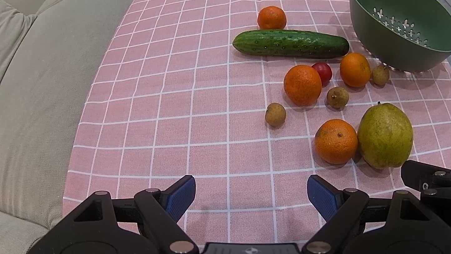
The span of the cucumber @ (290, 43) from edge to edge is 3.7 centimeters.
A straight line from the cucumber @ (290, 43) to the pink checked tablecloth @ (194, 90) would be 13.9 centimeters long.
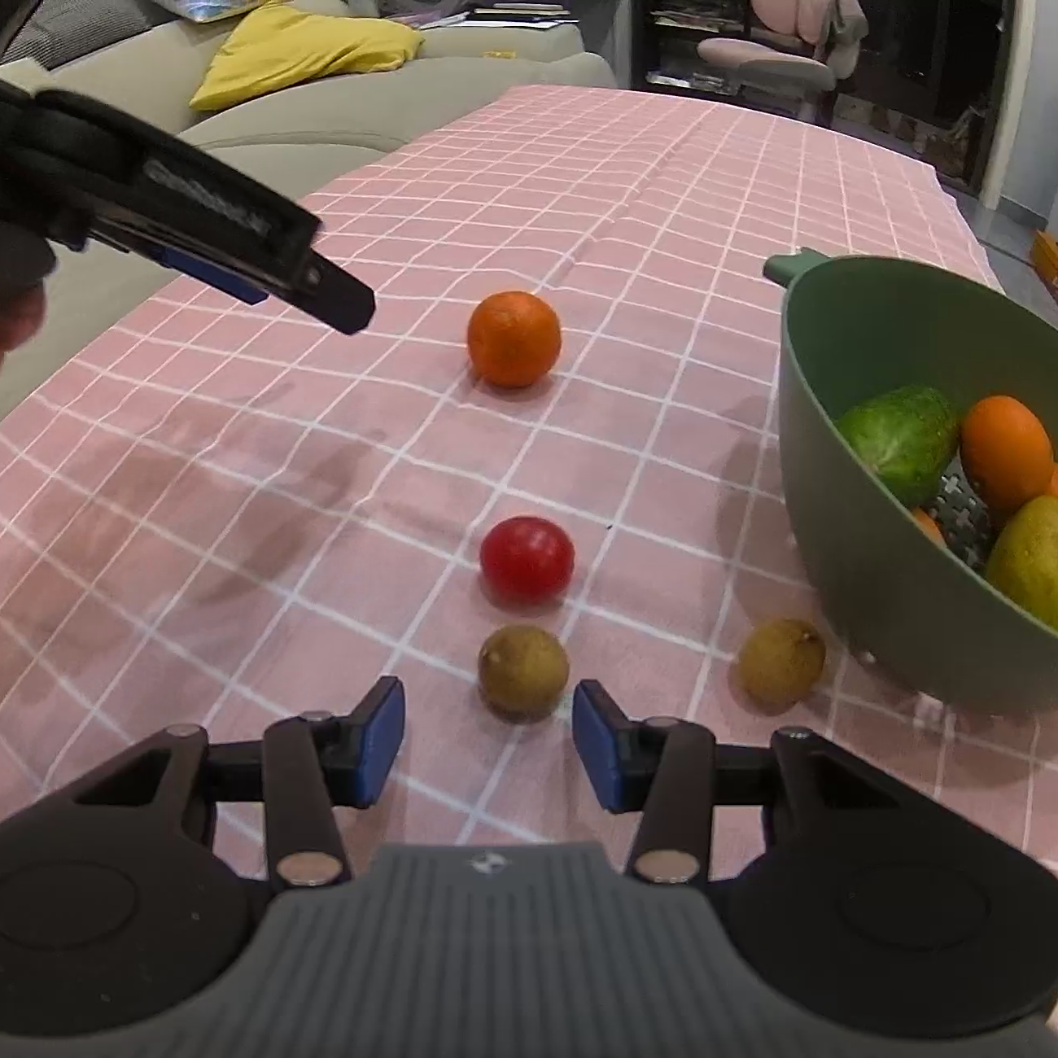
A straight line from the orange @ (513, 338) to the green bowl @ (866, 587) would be 16.8 centimeters long.
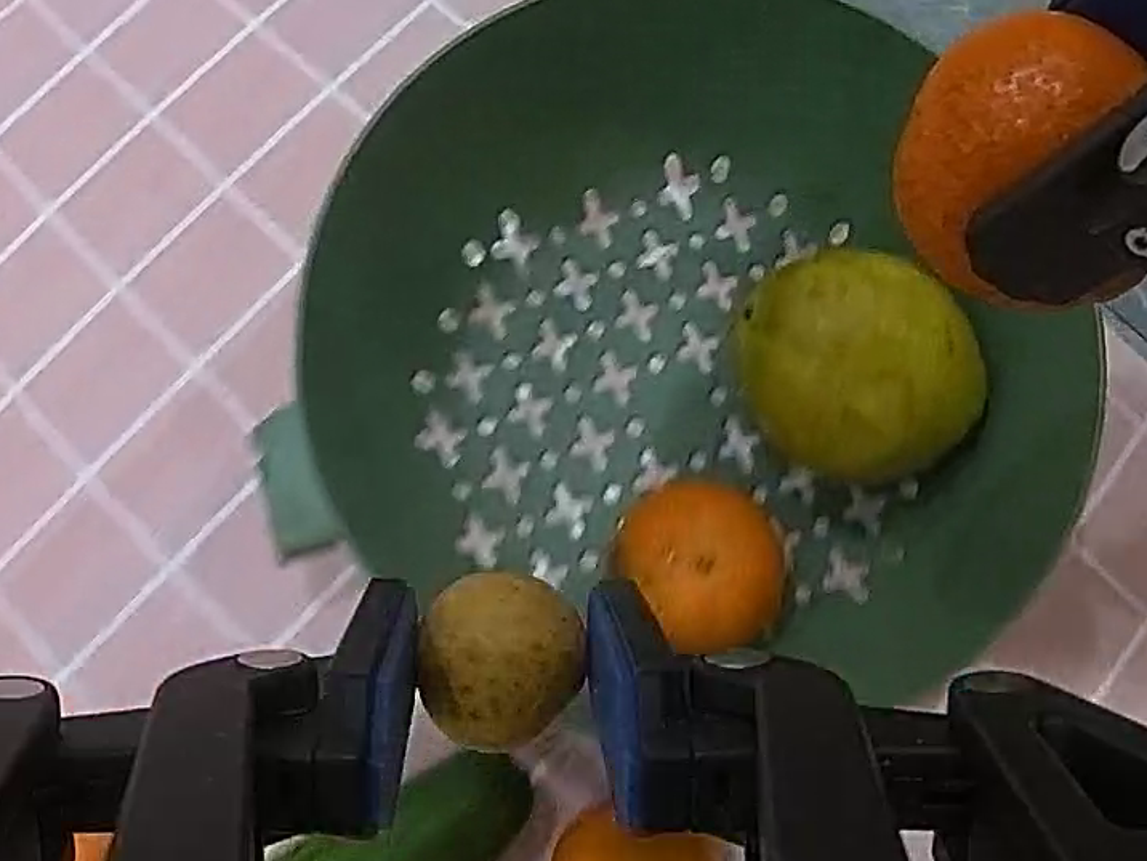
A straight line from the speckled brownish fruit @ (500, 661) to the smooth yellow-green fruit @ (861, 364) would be 17.1 centimeters long.
